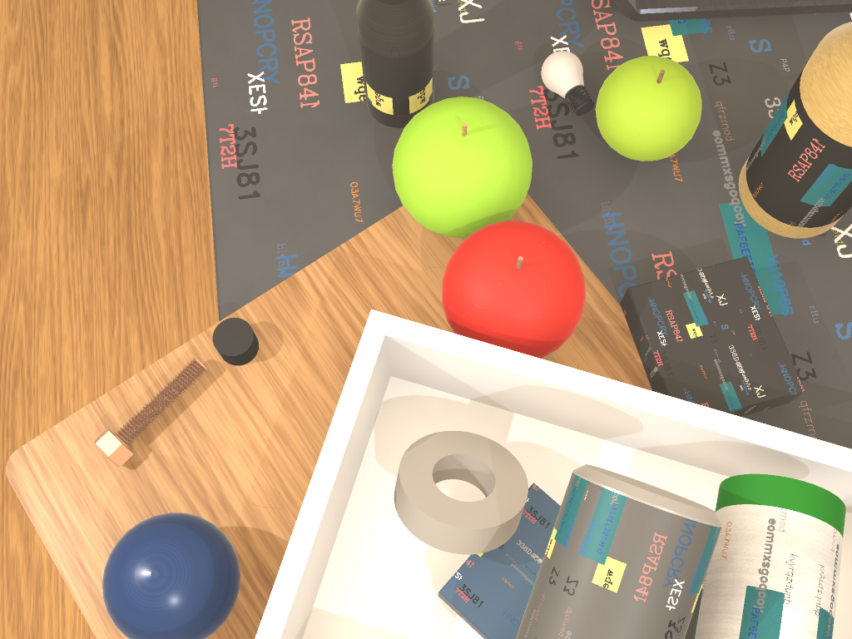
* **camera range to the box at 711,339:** 52.8 centimeters
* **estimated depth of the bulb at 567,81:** 59.2 centimeters
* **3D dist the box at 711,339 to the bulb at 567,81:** 18.5 centimeters
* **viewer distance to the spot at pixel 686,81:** 55.3 centimeters
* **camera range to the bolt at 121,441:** 52.3 centimeters
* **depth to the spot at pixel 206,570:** 45.6 centimeters
